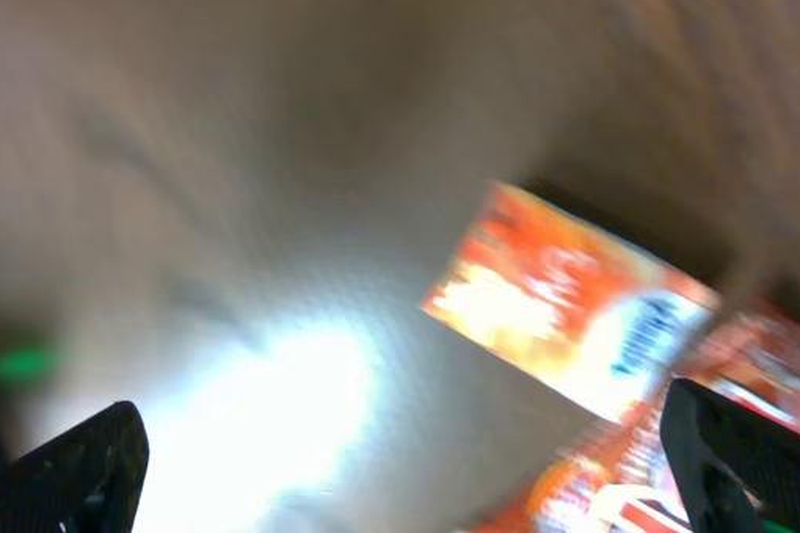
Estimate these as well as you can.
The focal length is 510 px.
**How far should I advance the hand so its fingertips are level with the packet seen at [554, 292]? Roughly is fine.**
0.07 m.

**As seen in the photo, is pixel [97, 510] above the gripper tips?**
No.

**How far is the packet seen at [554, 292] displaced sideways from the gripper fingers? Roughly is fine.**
0.05 m right.

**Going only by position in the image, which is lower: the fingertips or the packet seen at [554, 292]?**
The fingertips.

